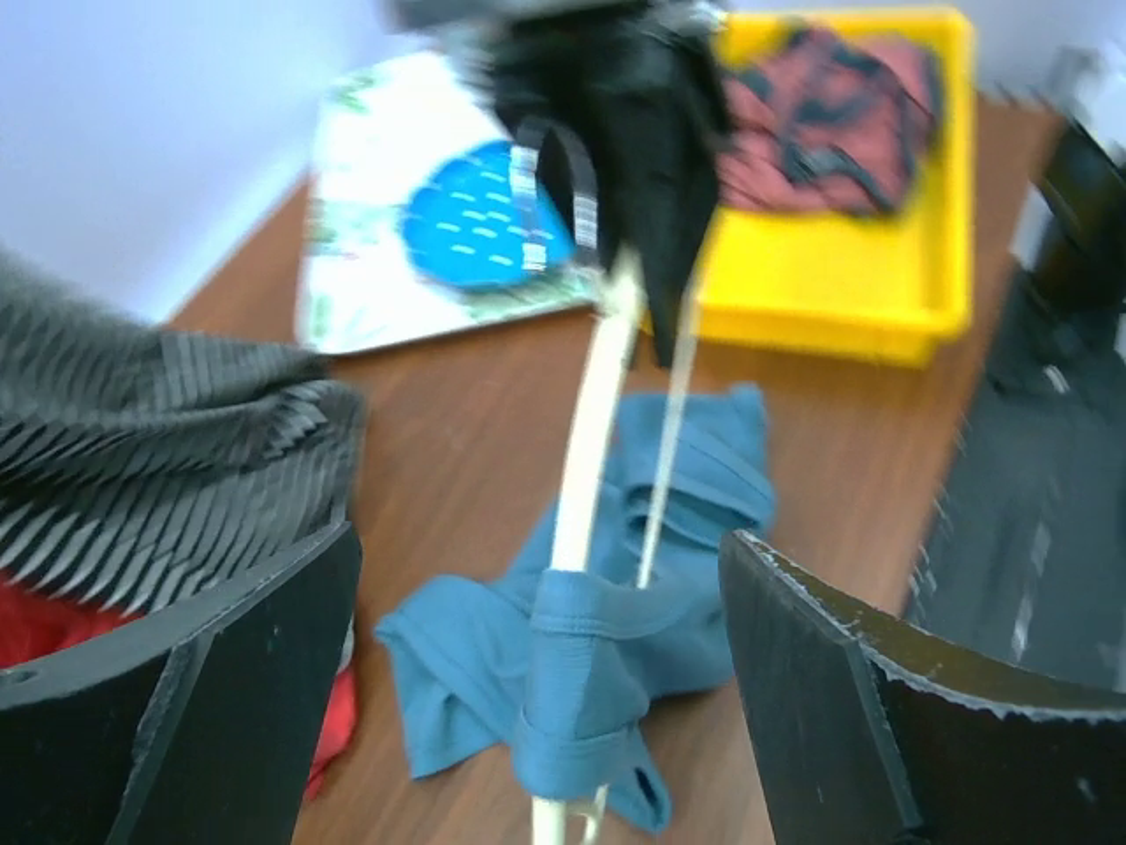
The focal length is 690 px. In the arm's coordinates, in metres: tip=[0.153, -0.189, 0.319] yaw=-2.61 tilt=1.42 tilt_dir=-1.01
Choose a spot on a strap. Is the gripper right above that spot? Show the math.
Strap: pixel (590, 652)
Where the gripper would land: (596, 641)
Offset right in the image: about -0.002 m
Offset up in the image: about -0.002 m
Image right, in the arm's axes = (cos(yaw), sin(yaw)) = (cos(-2.61), sin(-2.61)) = (-0.862, -0.507)
Image up, in the arm's axes = (-sin(yaw), cos(yaw)) = (0.507, -0.862)
Move = offset right * image right + offset up * image up = -0.002 * (-0.862, -0.507) + (-0.002) * (0.507, -0.862) = (0.001, 0.003) m
New position = tip + move = (0.153, -0.189) + (0.001, 0.003) = (0.154, -0.186) m
Length of the move = sqrt(0.001^2 + 0.003^2) = 0.003 m
Lined up (within 0.02 m)? 0.003 < 0.02, so yes
